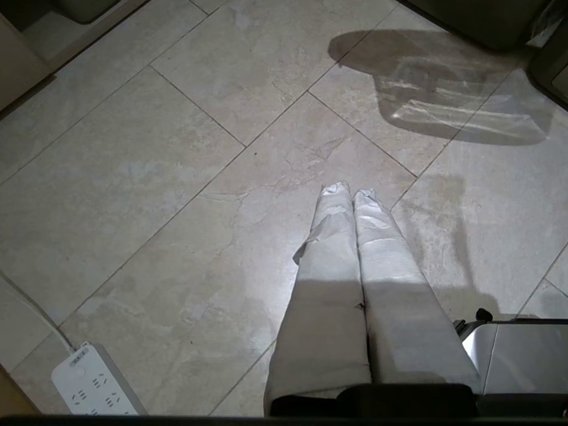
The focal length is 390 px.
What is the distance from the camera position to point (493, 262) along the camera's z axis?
77.0cm

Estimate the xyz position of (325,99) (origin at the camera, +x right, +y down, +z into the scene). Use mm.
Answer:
(100, -271, 911)

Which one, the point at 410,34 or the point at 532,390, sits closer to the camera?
the point at 532,390

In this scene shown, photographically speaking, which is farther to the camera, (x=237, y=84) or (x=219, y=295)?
(x=237, y=84)

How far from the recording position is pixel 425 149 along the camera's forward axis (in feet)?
2.81

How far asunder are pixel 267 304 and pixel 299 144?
1.191 feet

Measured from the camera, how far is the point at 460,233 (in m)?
0.79

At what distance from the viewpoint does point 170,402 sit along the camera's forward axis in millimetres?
726

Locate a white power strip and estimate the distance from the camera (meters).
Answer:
(92, 379), 0.740 meters

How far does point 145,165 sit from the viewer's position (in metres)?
0.88

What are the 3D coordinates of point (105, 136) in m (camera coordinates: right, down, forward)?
(-0.403, -0.174, 0.901)

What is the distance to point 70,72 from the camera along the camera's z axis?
3.139ft

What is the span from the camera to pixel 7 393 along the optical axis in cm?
73.8

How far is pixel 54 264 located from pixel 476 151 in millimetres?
950

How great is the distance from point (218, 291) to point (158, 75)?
54.5 centimetres

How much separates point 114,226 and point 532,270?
34.96 inches

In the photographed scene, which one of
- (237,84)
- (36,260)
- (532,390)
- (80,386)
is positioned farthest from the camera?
(237,84)

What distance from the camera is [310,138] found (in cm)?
88.1
